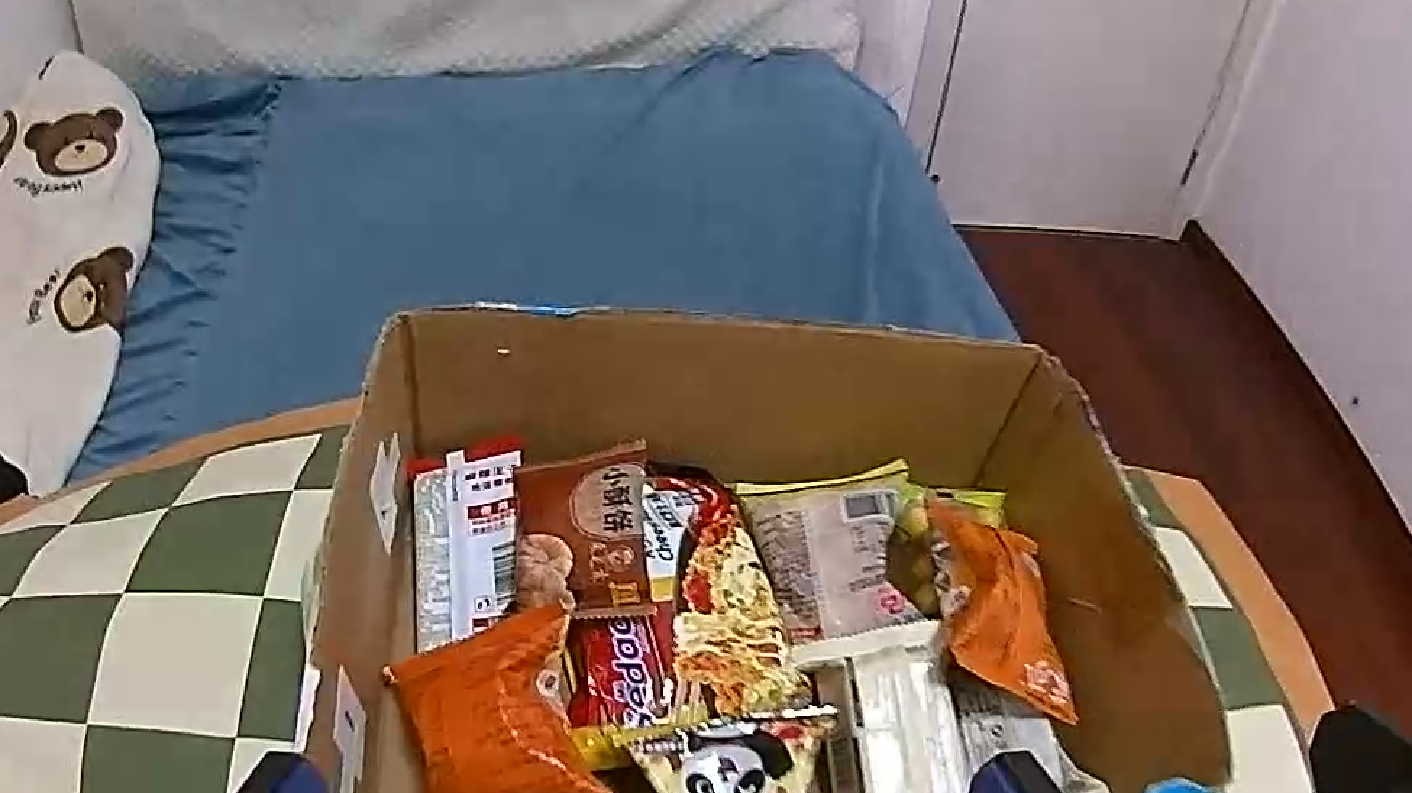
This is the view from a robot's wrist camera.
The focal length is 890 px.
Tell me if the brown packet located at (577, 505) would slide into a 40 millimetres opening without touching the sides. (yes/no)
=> no
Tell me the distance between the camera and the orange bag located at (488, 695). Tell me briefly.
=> 323 millimetres.
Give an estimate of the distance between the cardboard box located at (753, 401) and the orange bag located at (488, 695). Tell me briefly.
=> Roughly 198 millimetres.
